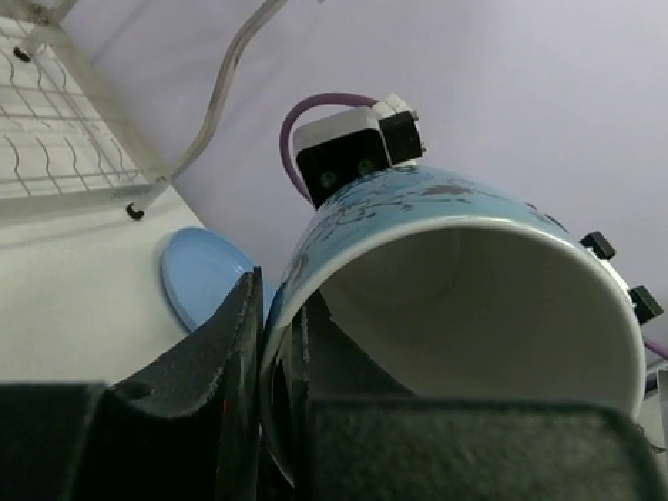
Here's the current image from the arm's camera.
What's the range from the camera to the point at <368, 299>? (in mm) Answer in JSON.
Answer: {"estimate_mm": 205}
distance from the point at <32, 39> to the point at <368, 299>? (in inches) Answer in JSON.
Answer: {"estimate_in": 27.0}
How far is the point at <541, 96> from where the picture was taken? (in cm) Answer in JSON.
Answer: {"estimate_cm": 71.5}
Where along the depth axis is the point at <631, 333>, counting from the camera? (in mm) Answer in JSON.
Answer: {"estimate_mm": 125}
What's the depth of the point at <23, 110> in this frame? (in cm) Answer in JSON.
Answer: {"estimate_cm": 62.5}
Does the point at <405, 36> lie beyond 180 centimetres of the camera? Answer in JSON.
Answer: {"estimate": false}
